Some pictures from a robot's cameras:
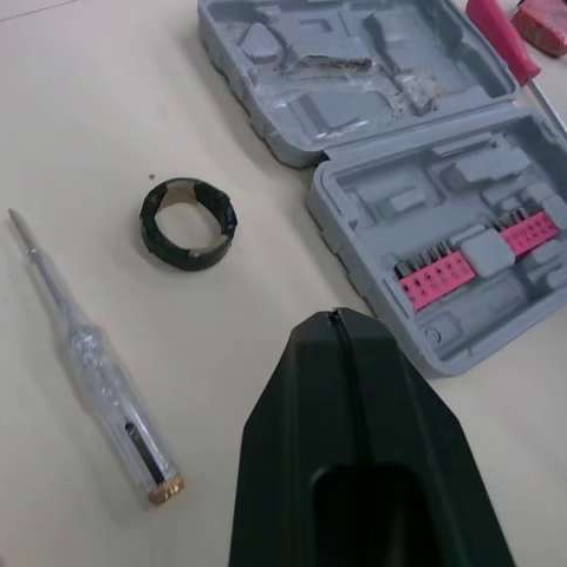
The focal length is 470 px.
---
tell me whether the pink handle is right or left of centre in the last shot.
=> Right.
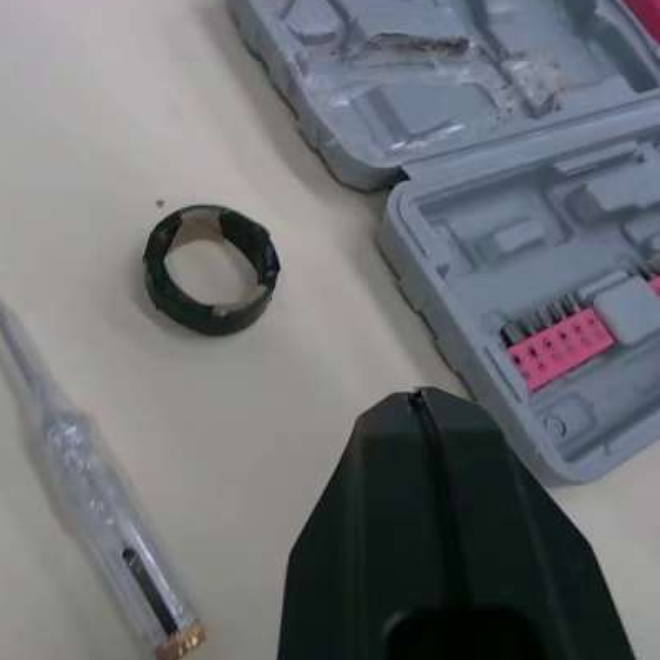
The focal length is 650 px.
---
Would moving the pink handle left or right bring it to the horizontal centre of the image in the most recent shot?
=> Left.
